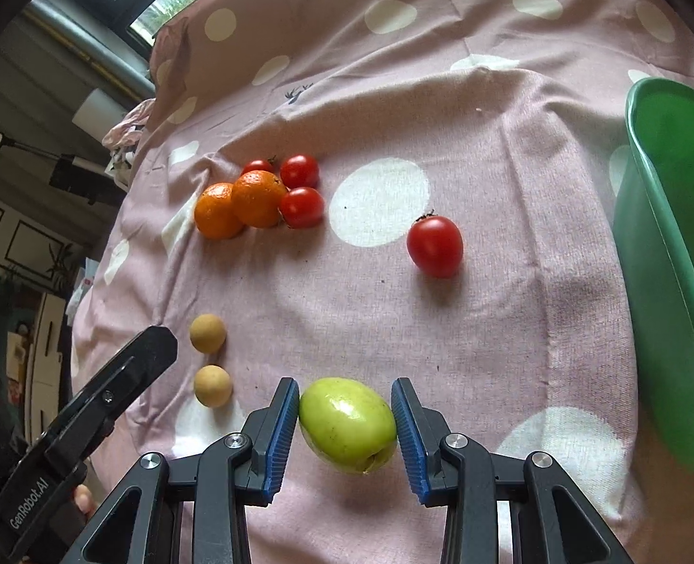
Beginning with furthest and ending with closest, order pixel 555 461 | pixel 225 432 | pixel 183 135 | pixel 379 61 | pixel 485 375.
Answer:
pixel 183 135
pixel 379 61
pixel 225 432
pixel 485 375
pixel 555 461

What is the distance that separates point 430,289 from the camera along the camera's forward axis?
0.14 meters

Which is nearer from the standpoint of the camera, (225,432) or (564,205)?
(564,205)

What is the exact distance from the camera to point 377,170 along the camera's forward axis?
19.1 cm

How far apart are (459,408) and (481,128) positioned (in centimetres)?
16.8

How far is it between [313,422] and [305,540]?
73 mm

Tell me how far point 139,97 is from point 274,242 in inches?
44.51

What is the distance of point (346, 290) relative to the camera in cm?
16.6

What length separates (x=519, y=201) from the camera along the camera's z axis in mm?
129

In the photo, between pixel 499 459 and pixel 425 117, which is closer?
pixel 499 459

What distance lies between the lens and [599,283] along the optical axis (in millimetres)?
85

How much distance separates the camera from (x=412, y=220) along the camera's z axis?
0.17 meters

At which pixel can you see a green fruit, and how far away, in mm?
(348, 424), 98 mm

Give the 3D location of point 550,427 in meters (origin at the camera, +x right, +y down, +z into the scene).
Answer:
(0.078, 0.053, 0.083)

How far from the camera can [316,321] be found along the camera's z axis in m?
0.17

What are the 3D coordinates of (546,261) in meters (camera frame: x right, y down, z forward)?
(0.086, -0.011, 0.107)

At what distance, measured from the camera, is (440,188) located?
165 millimetres

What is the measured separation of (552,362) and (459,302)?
0.05 meters

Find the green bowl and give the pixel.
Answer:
(659, 250)
